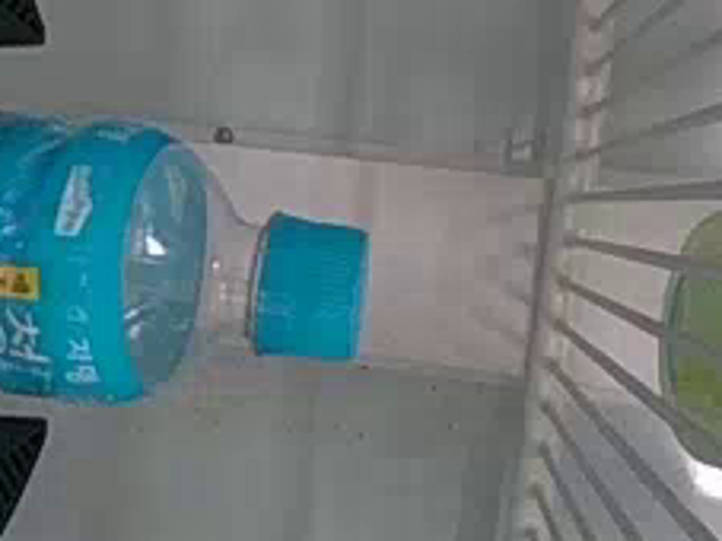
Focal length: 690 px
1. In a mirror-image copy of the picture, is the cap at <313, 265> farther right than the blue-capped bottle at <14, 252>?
no
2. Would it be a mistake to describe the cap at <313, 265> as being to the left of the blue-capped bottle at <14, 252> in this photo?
yes
